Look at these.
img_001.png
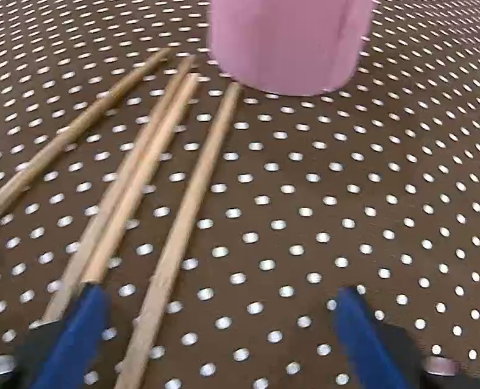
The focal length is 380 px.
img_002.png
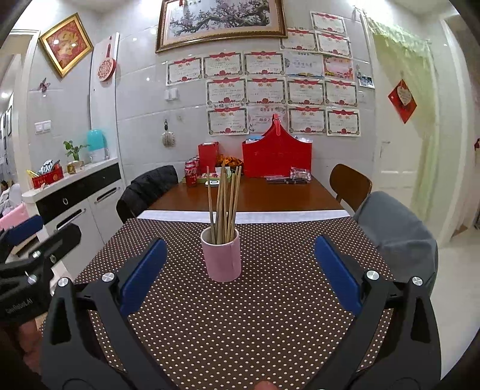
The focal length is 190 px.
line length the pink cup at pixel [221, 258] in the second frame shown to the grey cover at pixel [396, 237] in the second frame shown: 53.3 cm
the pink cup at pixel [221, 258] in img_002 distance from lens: 35.3 cm
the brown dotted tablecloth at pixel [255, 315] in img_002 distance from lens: 28.6 cm
